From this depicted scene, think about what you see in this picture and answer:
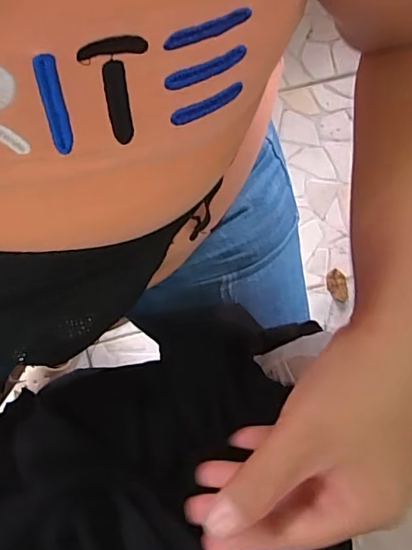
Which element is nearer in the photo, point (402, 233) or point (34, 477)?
point (402, 233)

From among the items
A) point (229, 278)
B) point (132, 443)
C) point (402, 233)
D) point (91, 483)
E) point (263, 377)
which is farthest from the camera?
point (229, 278)

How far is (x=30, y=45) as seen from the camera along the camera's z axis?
0.16 m

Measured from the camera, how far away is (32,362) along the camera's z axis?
1.126 feet

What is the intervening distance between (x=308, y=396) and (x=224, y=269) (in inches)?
10.24

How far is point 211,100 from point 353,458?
0.15 metres

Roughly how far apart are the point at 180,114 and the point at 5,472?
0.722 feet

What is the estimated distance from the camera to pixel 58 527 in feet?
0.79

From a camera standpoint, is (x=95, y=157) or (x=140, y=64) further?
(x=95, y=157)

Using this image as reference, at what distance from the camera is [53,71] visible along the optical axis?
0.17 meters

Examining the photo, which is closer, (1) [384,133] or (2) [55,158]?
(2) [55,158]

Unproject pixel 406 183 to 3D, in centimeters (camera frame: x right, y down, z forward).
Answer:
(9.0, -4.3, 25.2)

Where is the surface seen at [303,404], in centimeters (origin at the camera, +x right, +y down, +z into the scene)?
(3.8, 5.3, 21.5)

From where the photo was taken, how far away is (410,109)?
0.894 feet

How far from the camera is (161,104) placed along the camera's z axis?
0.634 ft

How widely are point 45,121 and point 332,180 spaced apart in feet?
3.21

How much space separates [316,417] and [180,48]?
14.9 centimetres

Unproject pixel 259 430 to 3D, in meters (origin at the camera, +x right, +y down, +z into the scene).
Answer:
(0.025, 0.080, 0.266)

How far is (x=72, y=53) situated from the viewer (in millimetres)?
164

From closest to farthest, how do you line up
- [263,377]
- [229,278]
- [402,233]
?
[402,233]
[263,377]
[229,278]

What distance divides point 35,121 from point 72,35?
0.04 m

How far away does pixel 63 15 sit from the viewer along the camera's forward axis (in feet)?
0.51

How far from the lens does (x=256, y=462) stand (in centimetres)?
21.5
